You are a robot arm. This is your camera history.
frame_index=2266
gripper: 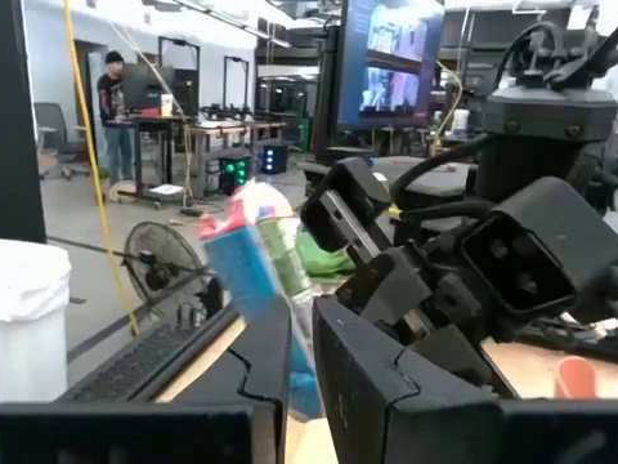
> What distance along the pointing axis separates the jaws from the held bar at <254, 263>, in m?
about 0.036 meters
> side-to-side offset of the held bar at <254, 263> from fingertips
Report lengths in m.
left: 0.012 meters
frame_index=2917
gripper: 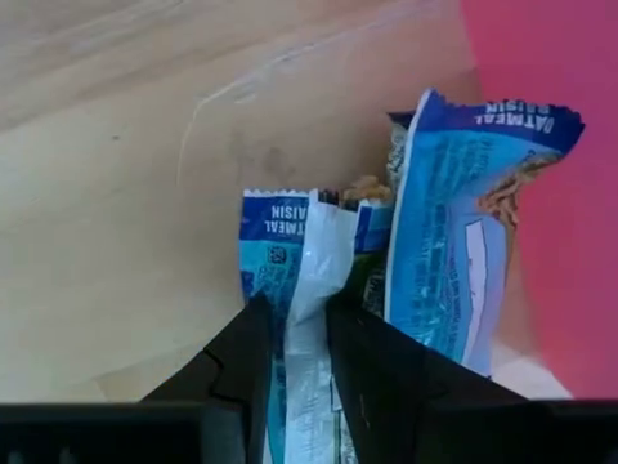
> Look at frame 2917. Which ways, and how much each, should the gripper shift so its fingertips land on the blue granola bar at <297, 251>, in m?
left: 0.001 meters, up: 0.020 meters, back: 0.009 meters
